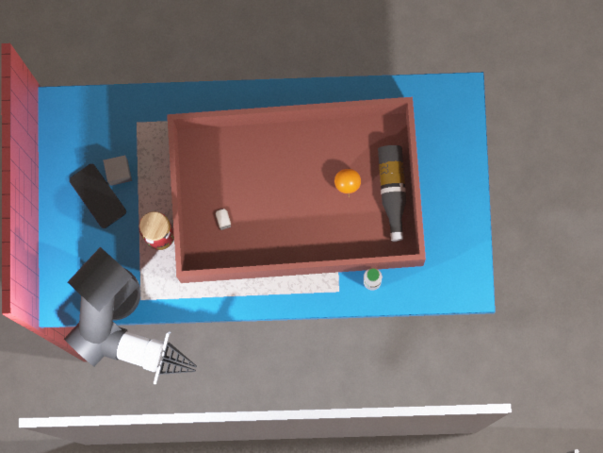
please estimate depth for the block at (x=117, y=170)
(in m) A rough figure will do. 4.3
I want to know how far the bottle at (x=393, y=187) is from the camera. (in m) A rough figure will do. 4.3
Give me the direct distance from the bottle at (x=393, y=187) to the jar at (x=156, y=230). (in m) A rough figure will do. 0.6
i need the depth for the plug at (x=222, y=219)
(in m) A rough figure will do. 4.3
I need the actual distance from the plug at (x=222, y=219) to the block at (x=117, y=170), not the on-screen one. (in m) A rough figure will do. 0.3
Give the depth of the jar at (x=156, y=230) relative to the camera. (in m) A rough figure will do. 4.2
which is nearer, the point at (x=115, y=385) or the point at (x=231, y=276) point at (x=231, y=276)
